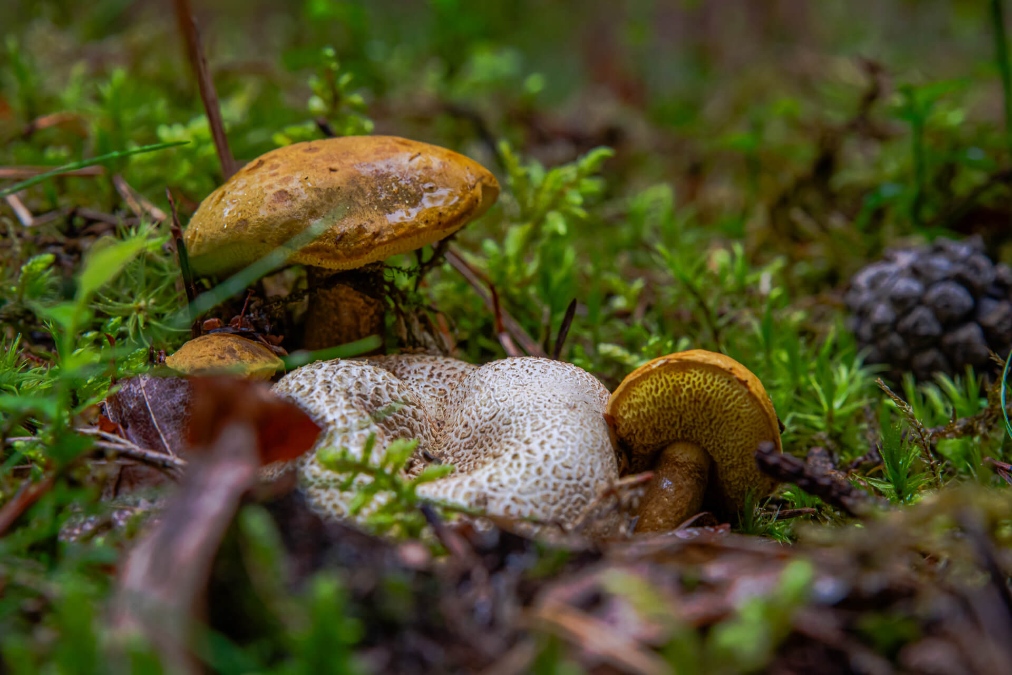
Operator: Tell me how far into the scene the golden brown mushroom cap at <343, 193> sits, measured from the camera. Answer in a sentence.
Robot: It's about 0.148 m away.
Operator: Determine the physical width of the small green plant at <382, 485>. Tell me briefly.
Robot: Around 0.019 m, I'd say.
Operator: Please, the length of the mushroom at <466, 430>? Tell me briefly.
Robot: around 0.058 m
